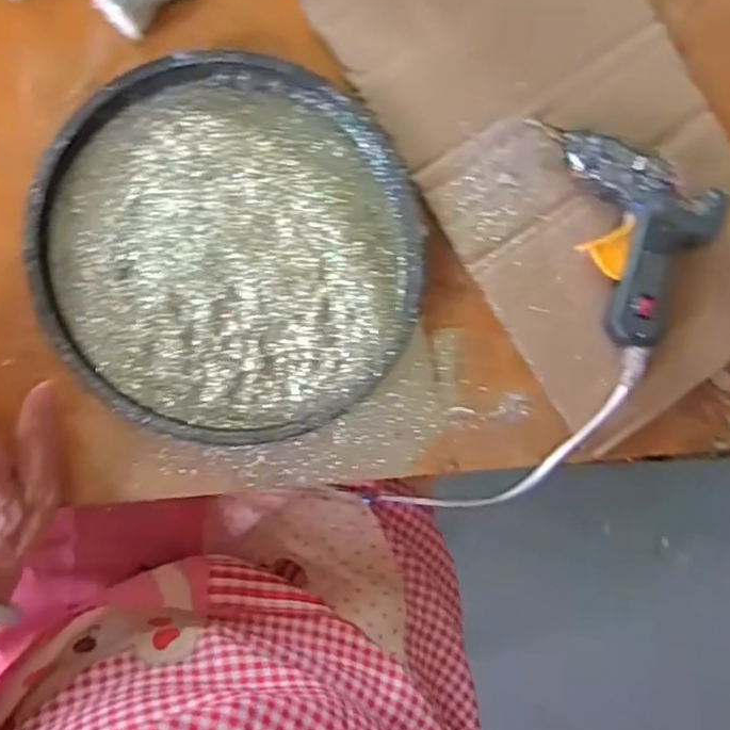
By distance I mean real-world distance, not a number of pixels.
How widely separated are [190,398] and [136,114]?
0.575ft

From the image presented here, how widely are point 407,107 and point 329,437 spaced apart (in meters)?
0.217

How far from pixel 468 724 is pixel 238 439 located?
29.4cm

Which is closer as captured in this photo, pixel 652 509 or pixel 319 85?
pixel 319 85

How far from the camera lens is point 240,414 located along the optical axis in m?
0.423

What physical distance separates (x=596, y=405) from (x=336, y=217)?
0.685 ft

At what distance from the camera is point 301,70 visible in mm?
435

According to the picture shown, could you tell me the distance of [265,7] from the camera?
17.68 inches

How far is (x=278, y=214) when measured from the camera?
438 millimetres

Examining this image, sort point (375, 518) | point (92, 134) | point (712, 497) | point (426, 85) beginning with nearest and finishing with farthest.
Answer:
point (92, 134) → point (426, 85) → point (375, 518) → point (712, 497)

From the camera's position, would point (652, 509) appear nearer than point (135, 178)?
No

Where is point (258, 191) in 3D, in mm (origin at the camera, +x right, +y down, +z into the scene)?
(-66, -107, 436)

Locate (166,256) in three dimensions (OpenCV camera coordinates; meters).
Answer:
(-0.120, -0.066, 0.421)

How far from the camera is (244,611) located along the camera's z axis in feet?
1.584

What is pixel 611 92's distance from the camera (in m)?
0.494

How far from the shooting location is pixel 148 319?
41.7cm

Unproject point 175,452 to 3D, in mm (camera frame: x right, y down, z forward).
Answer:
(-118, 54, 427)

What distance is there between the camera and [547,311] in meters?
0.477

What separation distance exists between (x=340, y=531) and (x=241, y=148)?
28.2cm

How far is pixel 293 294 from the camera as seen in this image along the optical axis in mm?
437

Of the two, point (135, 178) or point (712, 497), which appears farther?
point (712, 497)

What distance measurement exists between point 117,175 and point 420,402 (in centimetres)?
23.4

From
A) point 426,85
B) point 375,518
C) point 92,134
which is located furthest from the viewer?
point 375,518
